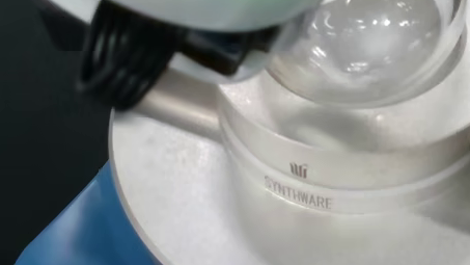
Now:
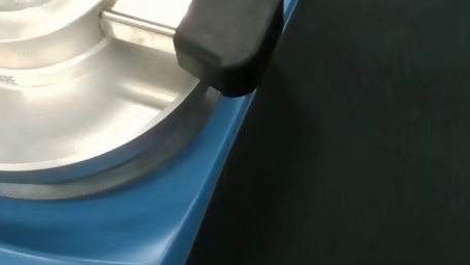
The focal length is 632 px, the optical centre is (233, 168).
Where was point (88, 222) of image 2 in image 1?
out of view
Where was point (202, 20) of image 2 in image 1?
out of view
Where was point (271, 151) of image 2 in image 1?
out of view
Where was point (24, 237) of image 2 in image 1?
out of view
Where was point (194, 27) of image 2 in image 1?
out of view
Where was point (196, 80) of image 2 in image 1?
out of view
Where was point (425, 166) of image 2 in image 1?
out of view
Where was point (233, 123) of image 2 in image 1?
out of view
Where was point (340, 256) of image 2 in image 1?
out of view
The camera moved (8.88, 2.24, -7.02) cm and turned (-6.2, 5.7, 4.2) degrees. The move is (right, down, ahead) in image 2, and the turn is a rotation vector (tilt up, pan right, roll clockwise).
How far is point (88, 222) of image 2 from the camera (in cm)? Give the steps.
Match in image 1: out of view, so can't triangulate
Depth by eye ≈ 24.8 cm
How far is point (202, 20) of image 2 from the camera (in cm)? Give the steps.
Match in image 1: out of view, so can't triangulate
Depth by eye ≈ 21.3 cm
